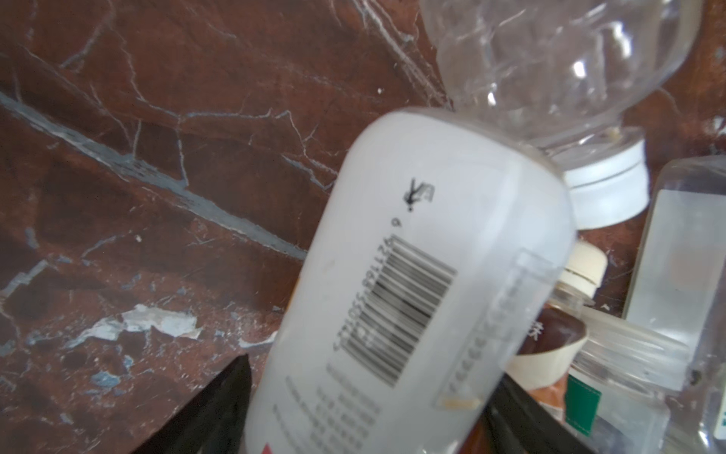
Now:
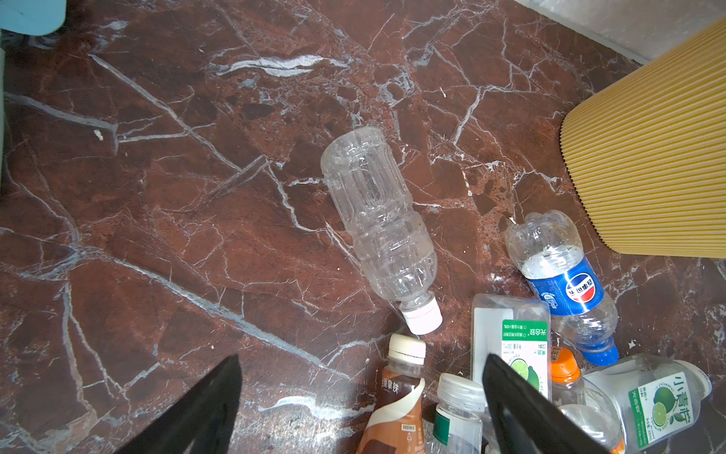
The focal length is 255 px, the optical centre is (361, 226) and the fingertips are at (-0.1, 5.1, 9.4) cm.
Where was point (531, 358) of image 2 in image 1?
out of view
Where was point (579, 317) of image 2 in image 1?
out of view
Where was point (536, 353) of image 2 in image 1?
out of view
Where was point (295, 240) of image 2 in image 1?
[279, 16]
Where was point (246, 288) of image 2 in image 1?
[185, 125]
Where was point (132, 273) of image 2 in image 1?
out of view
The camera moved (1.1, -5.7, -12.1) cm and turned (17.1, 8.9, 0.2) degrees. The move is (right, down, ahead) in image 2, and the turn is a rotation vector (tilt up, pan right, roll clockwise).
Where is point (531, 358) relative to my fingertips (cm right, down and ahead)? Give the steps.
In image 1: out of view, so can't triangulate
Estimated depth ≈ 23.9 cm
Right of the camera ≈ 15.9 cm
Down from the camera ≈ 11.6 cm
Offset = (right, down, depth) - fingertips = (15.9, 11.6, 23.9) - (-0.1, 5.1, 9.4) = (16.0, 6.5, 14.5) cm
Would closing now pinch that exact spot? no
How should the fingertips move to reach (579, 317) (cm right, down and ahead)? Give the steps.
In image 1: out of view, so can't triangulate
Estimated depth ≈ 24.8 cm
Right of the camera ≈ 21.3 cm
Down from the camera ≈ 8.3 cm
Offset = (right, down, depth) - fingertips = (21.3, 8.3, 24.8) - (-0.1, 5.1, 9.4) = (21.4, 3.2, 15.4) cm
Would closing now pinch that exact spot? no
